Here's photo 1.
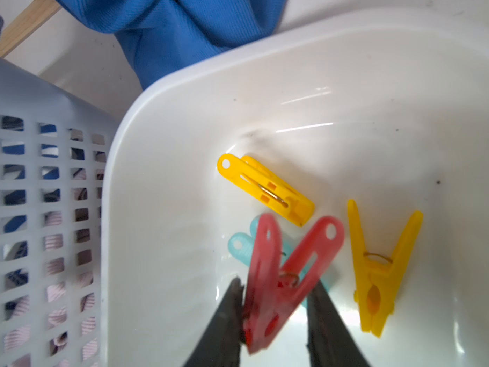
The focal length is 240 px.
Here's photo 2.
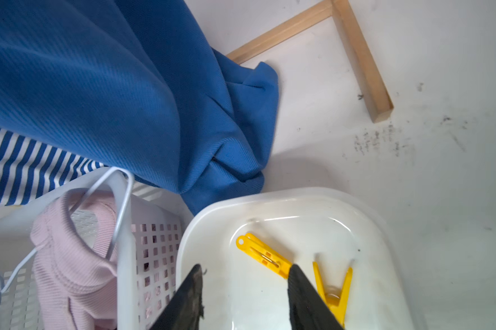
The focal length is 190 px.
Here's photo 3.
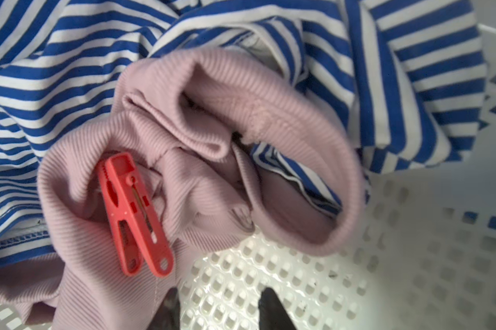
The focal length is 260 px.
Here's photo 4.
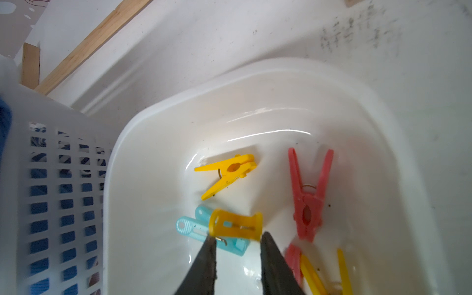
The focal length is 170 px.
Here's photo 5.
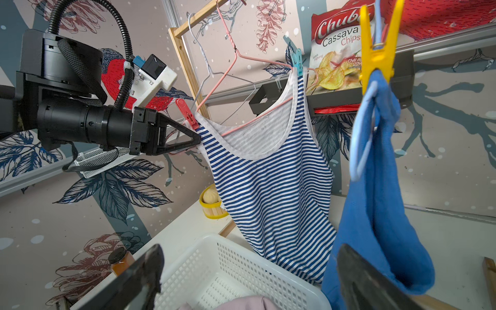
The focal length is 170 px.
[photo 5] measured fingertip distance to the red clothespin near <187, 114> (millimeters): 284
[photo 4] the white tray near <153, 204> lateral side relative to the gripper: left
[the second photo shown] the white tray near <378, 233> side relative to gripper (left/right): right
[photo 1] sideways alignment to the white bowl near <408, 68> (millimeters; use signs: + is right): +42
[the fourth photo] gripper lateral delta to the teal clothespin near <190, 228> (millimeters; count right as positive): -36
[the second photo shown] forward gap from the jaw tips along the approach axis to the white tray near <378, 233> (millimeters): 22
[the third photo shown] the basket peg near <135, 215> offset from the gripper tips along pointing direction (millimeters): 24
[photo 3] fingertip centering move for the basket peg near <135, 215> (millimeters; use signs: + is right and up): (-35, +16)
